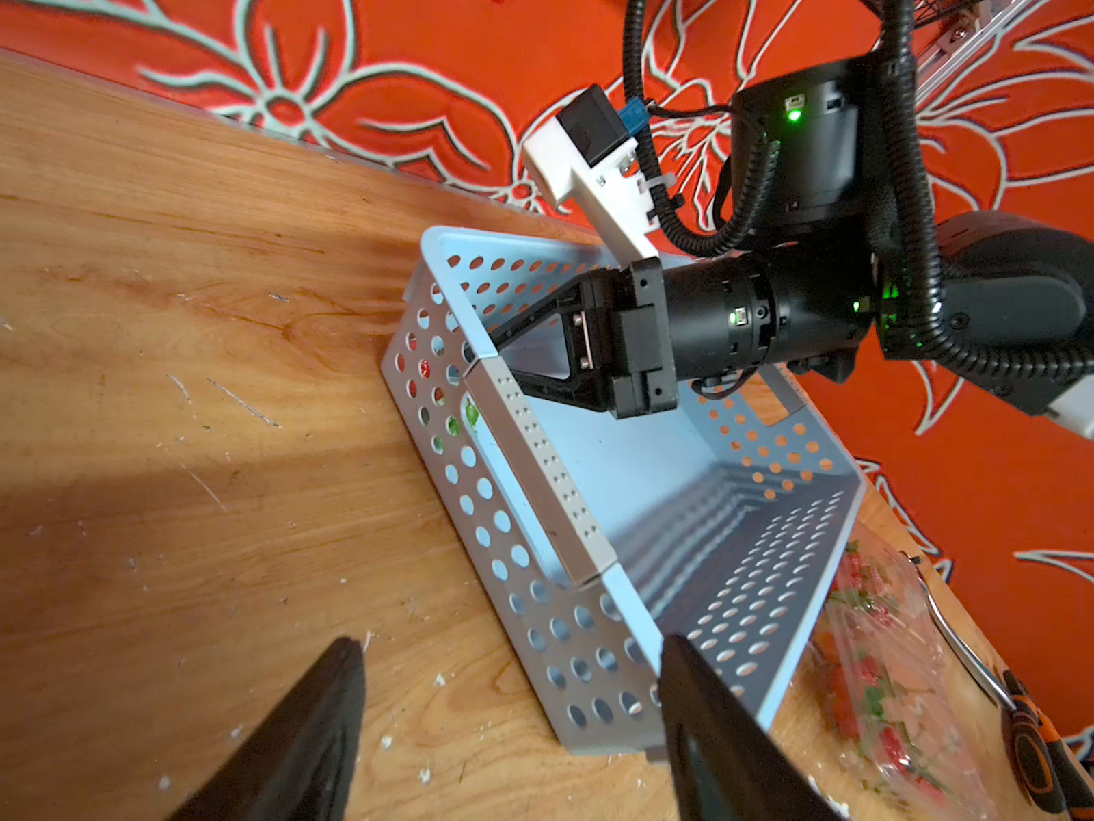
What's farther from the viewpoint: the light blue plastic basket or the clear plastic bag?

The clear plastic bag, I'd say.

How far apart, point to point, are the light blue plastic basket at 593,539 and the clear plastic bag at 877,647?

The distance is about 296mm.

